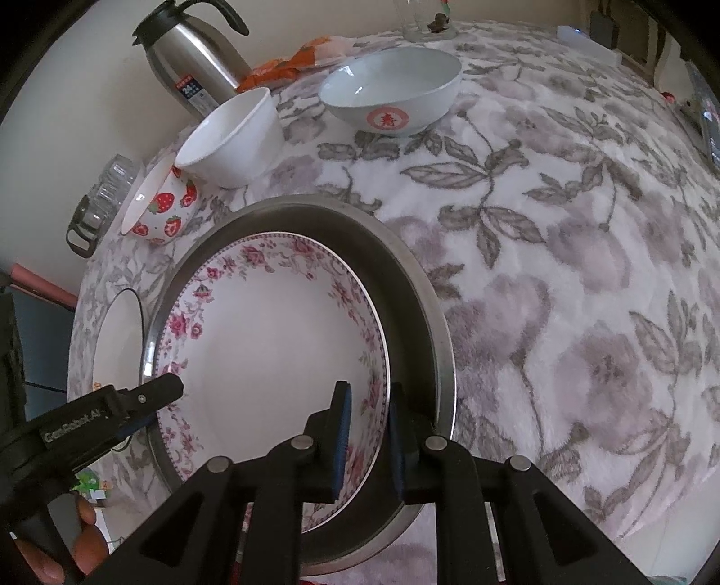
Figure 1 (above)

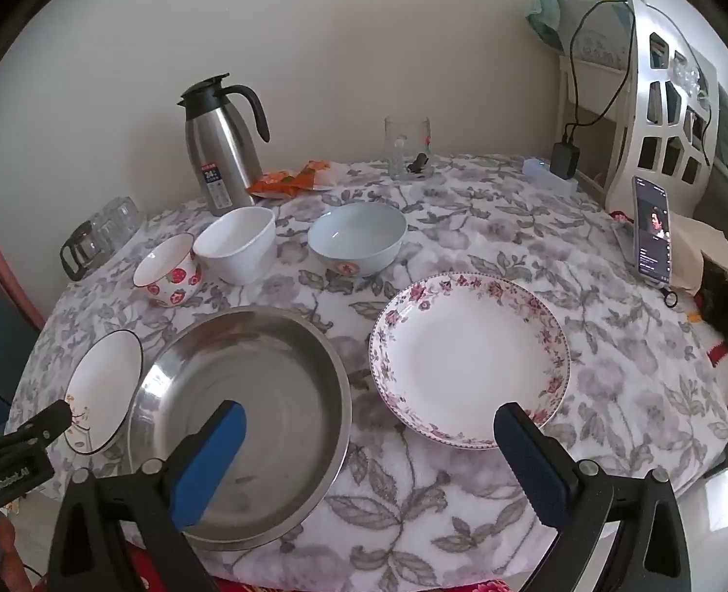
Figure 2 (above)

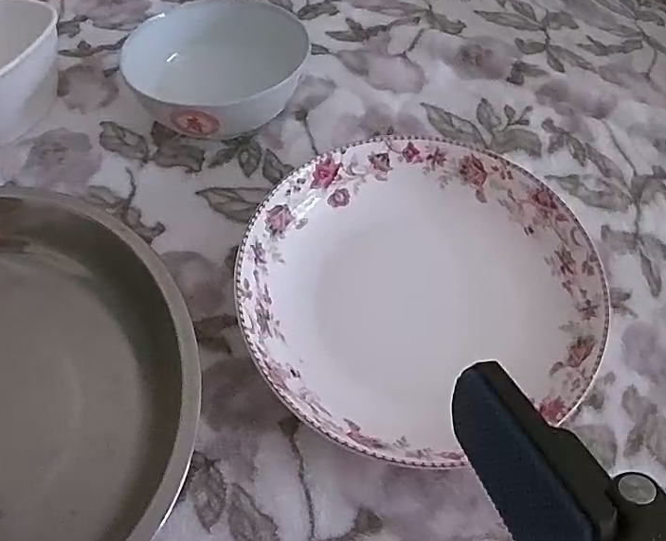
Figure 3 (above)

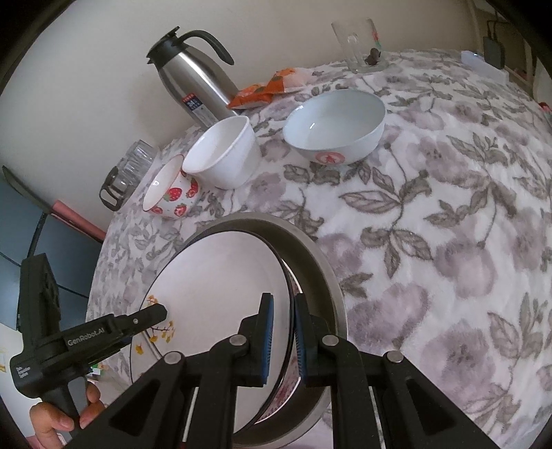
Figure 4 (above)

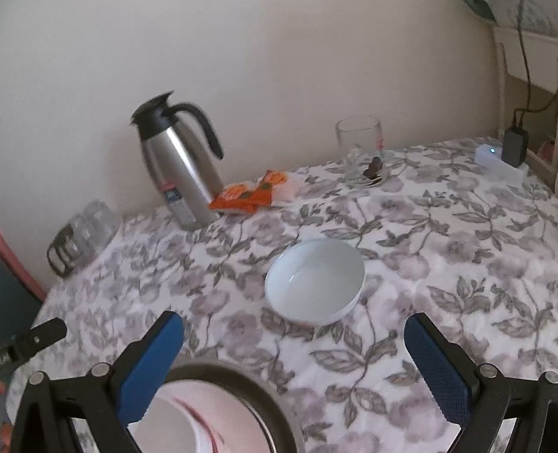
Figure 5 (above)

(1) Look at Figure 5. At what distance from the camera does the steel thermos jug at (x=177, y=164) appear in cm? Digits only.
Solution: 46.7
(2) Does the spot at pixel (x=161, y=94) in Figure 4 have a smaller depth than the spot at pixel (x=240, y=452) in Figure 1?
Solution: no
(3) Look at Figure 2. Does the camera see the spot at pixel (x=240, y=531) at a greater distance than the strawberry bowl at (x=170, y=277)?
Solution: no
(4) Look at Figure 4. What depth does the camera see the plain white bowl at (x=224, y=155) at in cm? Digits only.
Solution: 23.2
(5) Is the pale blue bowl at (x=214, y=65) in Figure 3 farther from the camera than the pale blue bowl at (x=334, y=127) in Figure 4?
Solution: yes
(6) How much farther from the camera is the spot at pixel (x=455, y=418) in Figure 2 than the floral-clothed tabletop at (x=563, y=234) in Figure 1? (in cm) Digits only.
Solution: 9.1
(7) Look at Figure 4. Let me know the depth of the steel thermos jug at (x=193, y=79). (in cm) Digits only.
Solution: 31.6
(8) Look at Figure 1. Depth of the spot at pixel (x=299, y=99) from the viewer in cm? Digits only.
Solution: 26.4
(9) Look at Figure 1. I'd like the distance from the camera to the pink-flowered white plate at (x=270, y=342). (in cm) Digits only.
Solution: 16.7
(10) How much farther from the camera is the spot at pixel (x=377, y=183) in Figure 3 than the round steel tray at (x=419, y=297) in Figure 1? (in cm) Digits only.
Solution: 20.4
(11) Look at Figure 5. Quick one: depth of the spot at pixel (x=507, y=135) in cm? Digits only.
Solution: 31.6
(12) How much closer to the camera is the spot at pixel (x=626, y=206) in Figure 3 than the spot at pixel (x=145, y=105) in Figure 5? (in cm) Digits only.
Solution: 7.6
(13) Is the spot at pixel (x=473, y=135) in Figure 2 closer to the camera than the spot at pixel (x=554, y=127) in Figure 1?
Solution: no
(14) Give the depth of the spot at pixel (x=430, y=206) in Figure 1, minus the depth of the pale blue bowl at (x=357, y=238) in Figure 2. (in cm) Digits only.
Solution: -20.8
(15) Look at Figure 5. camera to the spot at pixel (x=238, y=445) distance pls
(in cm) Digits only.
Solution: 19.4
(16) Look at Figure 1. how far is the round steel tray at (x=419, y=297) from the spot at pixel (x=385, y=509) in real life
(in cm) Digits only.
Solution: 9.3
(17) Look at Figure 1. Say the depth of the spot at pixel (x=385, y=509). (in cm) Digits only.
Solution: 9.7
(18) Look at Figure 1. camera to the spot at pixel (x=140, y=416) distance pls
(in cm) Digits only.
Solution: 12.4
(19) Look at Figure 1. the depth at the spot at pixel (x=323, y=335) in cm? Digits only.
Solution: 15.5
